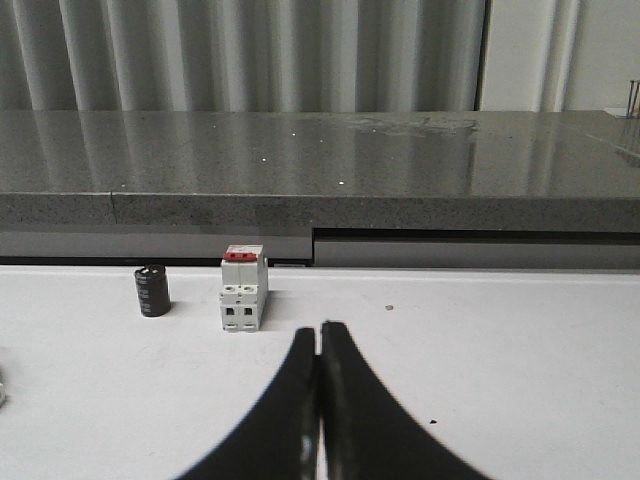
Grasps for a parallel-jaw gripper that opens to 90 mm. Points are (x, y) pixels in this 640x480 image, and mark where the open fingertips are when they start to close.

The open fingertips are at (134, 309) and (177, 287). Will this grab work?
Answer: Yes

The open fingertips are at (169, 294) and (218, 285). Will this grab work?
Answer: No

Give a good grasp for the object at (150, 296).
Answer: [[127, 301], [179, 292]]

